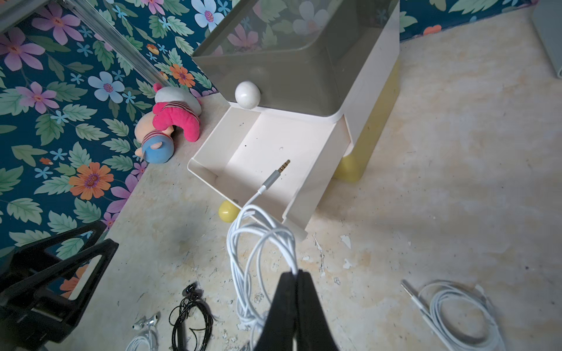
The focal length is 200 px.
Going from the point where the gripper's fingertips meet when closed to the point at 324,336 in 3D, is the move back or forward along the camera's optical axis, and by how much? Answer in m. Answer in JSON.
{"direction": "back", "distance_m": 0.036}

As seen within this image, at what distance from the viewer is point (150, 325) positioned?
1.108 ft

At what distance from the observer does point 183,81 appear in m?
0.713

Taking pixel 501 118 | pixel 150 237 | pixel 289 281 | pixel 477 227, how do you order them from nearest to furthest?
pixel 289 281 → pixel 477 227 → pixel 501 118 → pixel 150 237

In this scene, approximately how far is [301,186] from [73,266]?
25.1 cm

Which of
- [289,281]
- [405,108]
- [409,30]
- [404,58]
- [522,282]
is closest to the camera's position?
[289,281]

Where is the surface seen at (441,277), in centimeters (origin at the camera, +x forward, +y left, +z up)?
(21.8, -16.7, -11.0)

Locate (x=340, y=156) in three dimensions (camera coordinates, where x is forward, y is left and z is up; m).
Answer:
(0.246, -0.063, 0.017)

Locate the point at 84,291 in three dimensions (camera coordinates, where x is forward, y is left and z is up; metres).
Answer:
(0.213, 0.223, -0.121)

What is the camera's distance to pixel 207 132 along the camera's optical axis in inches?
23.09

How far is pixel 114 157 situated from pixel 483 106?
0.916m

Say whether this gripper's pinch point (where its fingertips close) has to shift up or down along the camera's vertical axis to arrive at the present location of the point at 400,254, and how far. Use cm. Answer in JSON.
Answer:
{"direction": "down", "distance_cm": 4.5}

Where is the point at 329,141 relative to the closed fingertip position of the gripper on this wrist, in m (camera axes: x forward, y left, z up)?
(0.118, -0.042, 0.080)

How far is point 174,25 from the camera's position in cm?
55.1

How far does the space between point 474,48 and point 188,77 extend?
0.766 meters

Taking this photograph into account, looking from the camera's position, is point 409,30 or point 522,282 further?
point 409,30

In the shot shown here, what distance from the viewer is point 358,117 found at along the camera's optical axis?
9.56 inches

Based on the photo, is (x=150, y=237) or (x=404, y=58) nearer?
(x=404, y=58)

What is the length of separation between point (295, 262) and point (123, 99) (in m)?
0.828

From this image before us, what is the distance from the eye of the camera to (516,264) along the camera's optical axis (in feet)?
0.649

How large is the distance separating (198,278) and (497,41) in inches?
25.11

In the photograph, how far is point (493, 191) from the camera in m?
0.234

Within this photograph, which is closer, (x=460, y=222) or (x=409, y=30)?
(x=460, y=222)

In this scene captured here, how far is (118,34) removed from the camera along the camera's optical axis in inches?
24.03

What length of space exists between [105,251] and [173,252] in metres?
0.194

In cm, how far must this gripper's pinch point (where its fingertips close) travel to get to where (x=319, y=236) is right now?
20.9

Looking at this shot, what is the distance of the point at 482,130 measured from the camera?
271mm
